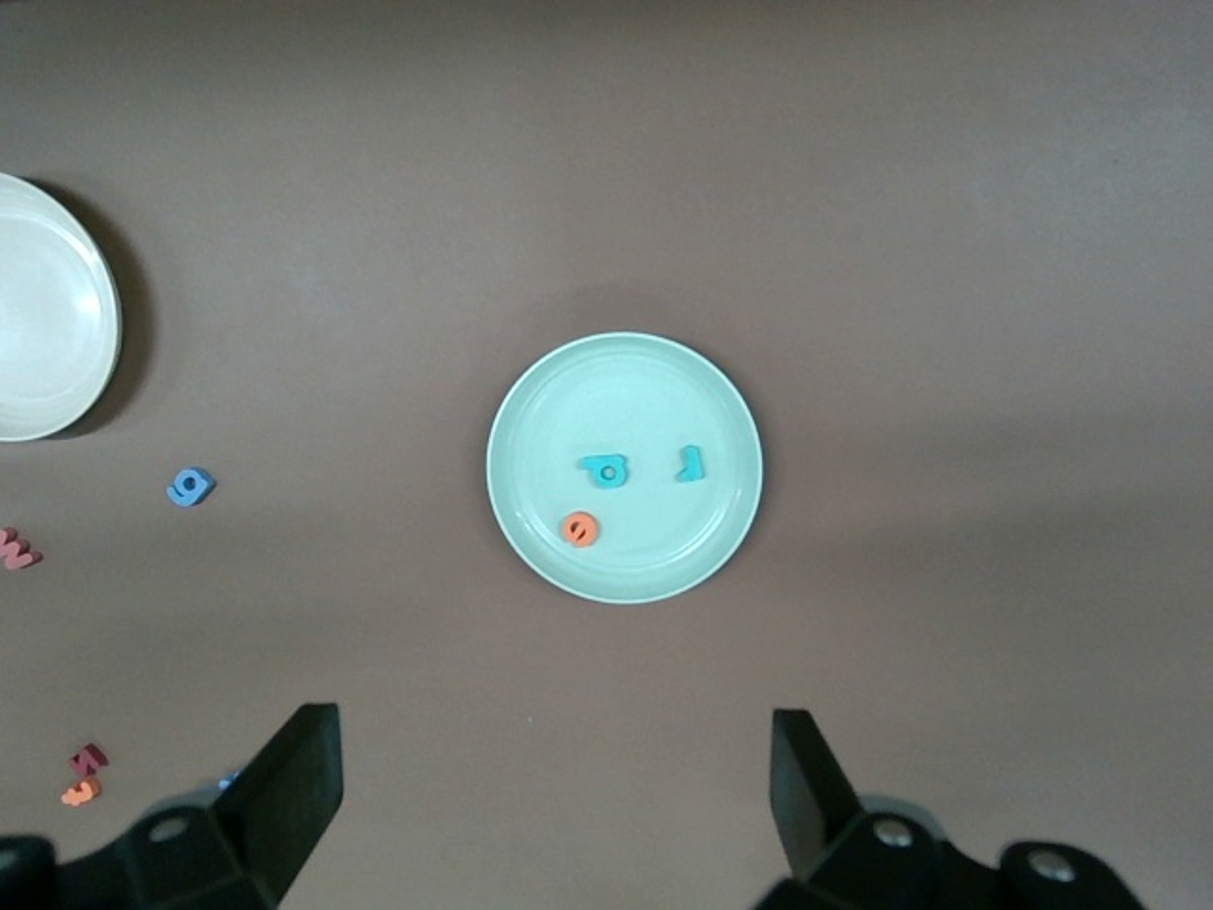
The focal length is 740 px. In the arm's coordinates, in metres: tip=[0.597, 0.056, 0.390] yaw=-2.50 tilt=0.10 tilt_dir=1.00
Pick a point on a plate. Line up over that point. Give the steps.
Plate: at (620, 431)
Where the gripper would land: (639, 459)
Gap right in the picture ≈ -0.014 m
Gap up in the picture ≈ 0.022 m
Picture right, in the arm's axes = (cos(yaw), sin(yaw)) = (cos(-2.50), sin(-2.50)) = (-0.801, -0.598)
Picture up, in the arm's axes = (-sin(yaw), cos(yaw)) = (0.598, -0.801)
Move = gap right * picture right + gap up * picture up = -0.014 * (-0.801, -0.598) + 0.022 * (0.598, -0.801) = (0.024, -0.009) m
Target = tip + move = (0.597, 0.056) + (0.024, -0.009) = (0.621, 0.047) m
Length of the move = sqrt(0.024^2 + (-0.009)^2) = 0.026 m
Lined up to begin with (within 0.02 m)? 0.026 >= 0.02, so no
